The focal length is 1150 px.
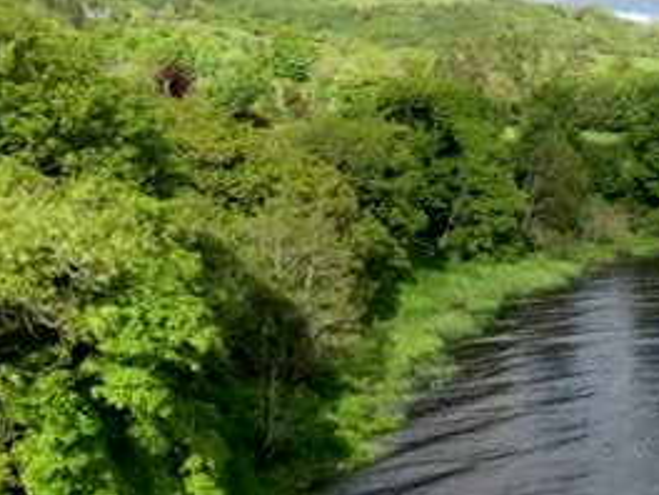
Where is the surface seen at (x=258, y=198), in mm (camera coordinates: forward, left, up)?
(57279, 3415, 2405)

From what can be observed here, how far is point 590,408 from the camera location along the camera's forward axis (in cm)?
4860

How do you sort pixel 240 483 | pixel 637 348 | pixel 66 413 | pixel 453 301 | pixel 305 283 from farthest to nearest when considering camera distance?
pixel 453 301 → pixel 637 348 → pixel 305 283 → pixel 240 483 → pixel 66 413

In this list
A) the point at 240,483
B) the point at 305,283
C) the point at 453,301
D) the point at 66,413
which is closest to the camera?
the point at 66,413

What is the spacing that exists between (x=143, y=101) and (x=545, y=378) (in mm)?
22609

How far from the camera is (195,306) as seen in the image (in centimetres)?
2676

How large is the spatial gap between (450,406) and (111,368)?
27.4 meters

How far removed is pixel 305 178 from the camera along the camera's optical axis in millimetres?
59075

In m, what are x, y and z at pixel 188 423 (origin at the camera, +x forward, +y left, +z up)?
(28.40, 3.29, -4.18)

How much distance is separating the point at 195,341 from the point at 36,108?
19.7m

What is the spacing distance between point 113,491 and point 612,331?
45961mm

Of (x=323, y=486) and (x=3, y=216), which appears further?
(x=323, y=486)

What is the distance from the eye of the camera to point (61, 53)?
46395 millimetres

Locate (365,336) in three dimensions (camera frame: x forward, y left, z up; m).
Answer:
(59.92, -1.92, -4.57)

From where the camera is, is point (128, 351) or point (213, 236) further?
point (213, 236)

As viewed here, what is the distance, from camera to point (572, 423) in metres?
46.5

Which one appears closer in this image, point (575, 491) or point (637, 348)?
point (575, 491)

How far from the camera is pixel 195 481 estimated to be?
27428mm

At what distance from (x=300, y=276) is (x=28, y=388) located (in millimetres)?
22772

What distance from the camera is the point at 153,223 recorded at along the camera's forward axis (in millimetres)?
29024

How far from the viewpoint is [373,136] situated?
76.3 metres

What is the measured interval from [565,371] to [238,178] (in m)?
18.6

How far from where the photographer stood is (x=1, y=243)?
24.4m
